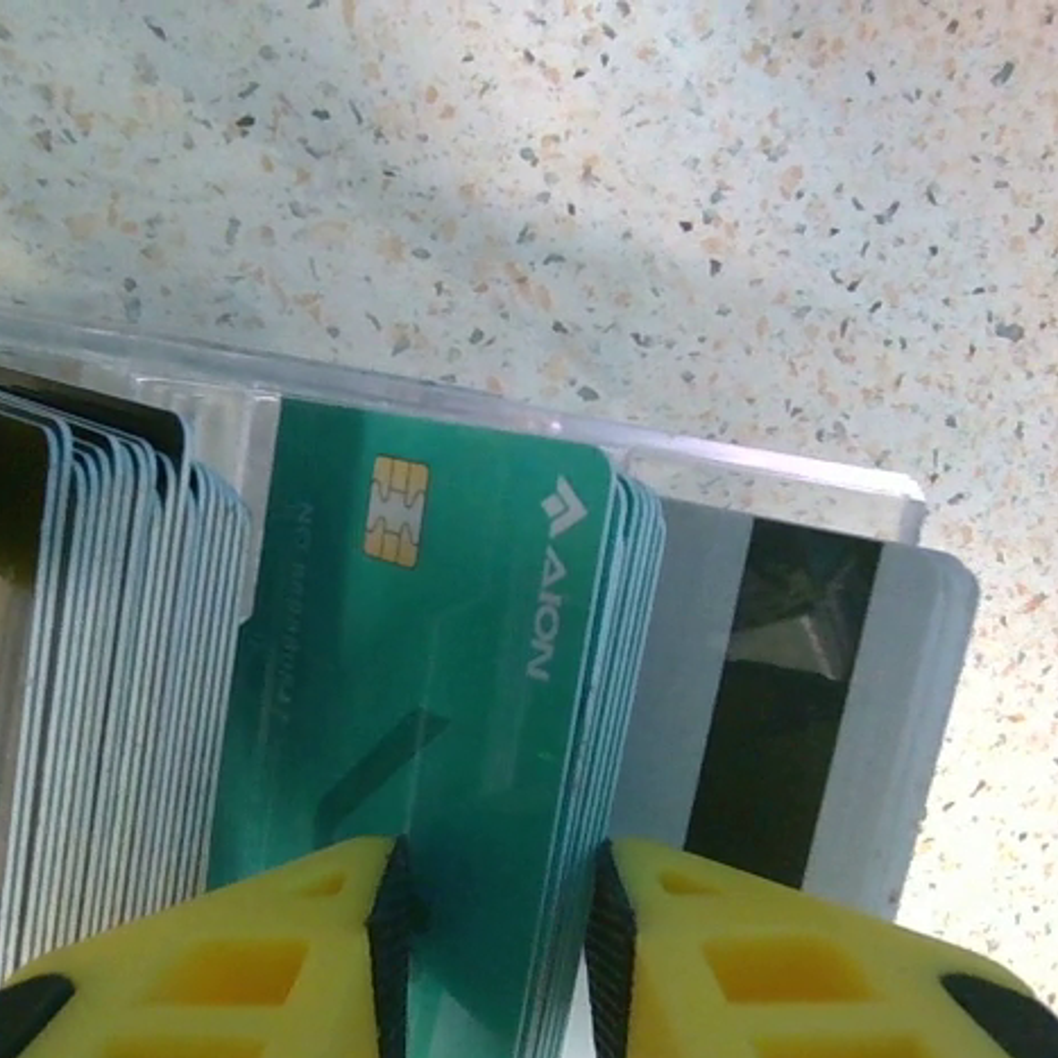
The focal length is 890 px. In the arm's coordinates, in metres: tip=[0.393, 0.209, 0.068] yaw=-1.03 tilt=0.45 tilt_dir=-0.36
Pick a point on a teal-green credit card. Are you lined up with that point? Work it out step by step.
Teal-green credit card: at (415, 696)
Where the gripper would land: (499, 882)
Error right in the image ≈ -0.007 m
Error up in the image ≈ 0.019 m
Image right, in the arm's axes = (cos(yaw), sin(yaw)) = (cos(-1.03), sin(-1.03)) = (0.515, -0.857)
Image up, in the arm's axes = (-sin(yaw), cos(yaw)) = (0.857, 0.515)
Move = error right × image right + error up × image up = -0.007 × (0.515, -0.857) + 0.019 × (0.857, 0.515) = (0.013, 0.016) m
New position = tip + move = (0.393, 0.209) + (0.013, 0.016) = (0.406, 0.225) m
Length of the move = √(0.013² + 0.016²) = 0.021 m
Lined up (within 0.02 m)? 0.021 ≥ 0.02, so no
